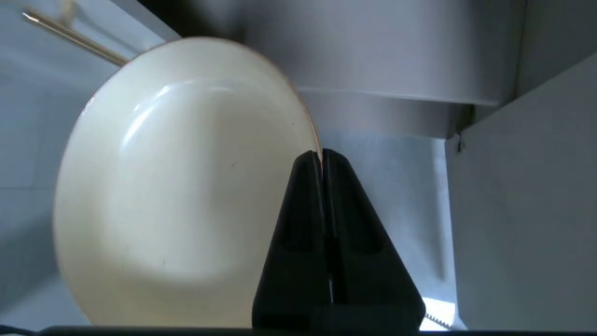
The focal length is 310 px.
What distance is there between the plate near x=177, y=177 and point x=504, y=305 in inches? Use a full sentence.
In the real scene, the plate near x=177, y=177 and point x=504, y=305 are separated by 18.0 inches, point to point.

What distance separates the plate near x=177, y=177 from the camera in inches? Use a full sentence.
The camera is separated from the plate near x=177, y=177 by 7.7 inches.

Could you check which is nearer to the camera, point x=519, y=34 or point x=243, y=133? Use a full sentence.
Comparing how far point x=519, y=34 and point x=243, y=133 are from the camera, the nearer is point x=243, y=133.

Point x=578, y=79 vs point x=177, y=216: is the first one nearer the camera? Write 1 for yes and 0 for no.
0

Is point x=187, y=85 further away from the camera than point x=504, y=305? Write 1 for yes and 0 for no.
0

